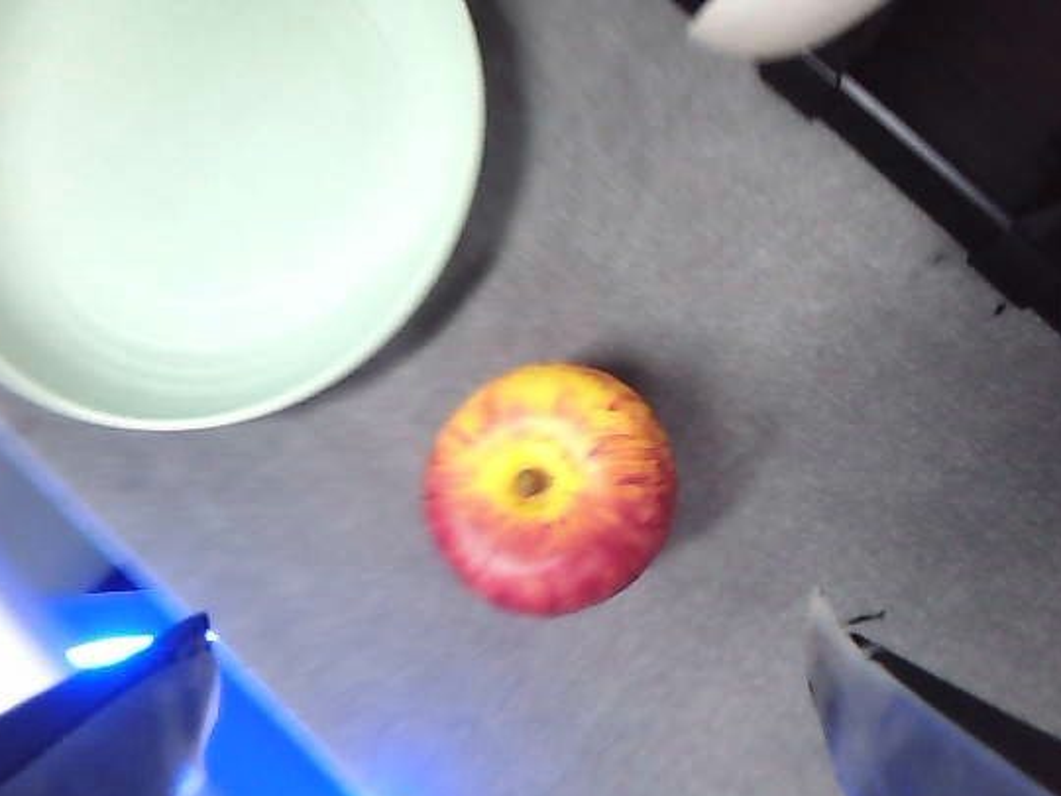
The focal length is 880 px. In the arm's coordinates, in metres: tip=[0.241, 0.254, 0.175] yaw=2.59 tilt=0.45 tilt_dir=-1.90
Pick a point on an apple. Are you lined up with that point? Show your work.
Apple: at (549, 476)
Where the gripper would land: (555, 592)
Gap right in the picture: about -0.003 m
Gap up in the picture: about 0.031 m
Picture right, in the arm's axes = (cos(yaw), sin(yaw)) = (cos(2.59), sin(2.59)) = (-0.852, 0.524)
Picture up, in the arm's axes = (-sin(yaw), cos(yaw)) = (-0.524, -0.852)
Move = gap right * picture right + gap up * picture up = -0.003 * (-0.852, 0.524) + 0.031 * (-0.524, -0.852) = (-0.014, -0.028) m
New position = tip + move = (0.241, 0.254) + (-0.014, -0.028) = (0.227, 0.226) m
Distance to move = sqrt((-0.014)^2 + (-0.028)^2) = 0.031 m
Lined up (within 0.02 m)? 0.031 >= 0.02, so no
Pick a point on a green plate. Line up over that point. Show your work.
Green plate: at (169, 211)
Where the gripper would land: (555, 592)
Gap right in the picture: about -0.141 m
Gap up in the picture: about 0.127 m
Picture right, in the arm's axes = (cos(yaw), sin(yaw)) = (cos(2.59), sin(2.59)) = (-0.852, 0.524)
Picture up, in the arm's axes = (-sin(yaw), cos(yaw)) = (-0.524, -0.852)
Move = gap right * picture right + gap up * picture up = -0.141 * (-0.852, 0.524) + 0.127 * (-0.524, -0.852) = (0.054, -0.182) m
New position = tip + move = (0.241, 0.254) + (0.054, -0.182) = (0.295, 0.072) m
Distance to move = sqrt(0.054^2 + (-0.182)^2) = 0.190 m
Lined up before the move (within 0.02 m)? 0.190 >= 0.02, so no
